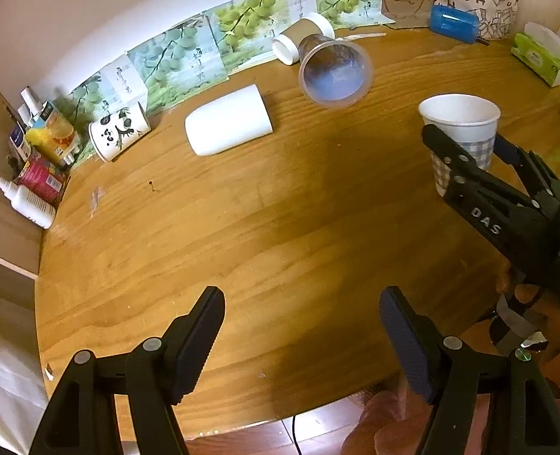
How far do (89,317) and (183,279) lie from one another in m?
0.150

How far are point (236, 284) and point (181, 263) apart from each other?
0.064 metres

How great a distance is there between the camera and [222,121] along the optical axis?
25.3cm

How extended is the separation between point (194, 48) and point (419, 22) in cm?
47.1

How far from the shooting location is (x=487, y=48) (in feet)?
1.062

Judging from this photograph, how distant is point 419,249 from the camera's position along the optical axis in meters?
0.210

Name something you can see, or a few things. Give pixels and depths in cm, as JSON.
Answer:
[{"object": "brown cup", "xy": [303, 36], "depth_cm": 30.4}]

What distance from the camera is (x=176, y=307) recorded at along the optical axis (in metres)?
0.231

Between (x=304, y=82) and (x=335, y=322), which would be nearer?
(x=335, y=322)

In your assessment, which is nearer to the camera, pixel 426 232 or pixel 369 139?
pixel 426 232

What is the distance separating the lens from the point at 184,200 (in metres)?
0.280

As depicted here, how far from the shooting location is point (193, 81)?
386mm

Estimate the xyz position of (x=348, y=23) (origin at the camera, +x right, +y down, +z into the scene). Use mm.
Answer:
(130, -408, 396)

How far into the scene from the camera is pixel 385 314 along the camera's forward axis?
0.105 m

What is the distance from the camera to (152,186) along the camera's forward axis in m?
0.300

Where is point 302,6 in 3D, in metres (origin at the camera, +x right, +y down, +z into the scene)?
(0.034, -0.417, 0.365)

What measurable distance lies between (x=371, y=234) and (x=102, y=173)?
392 mm

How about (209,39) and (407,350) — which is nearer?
(407,350)
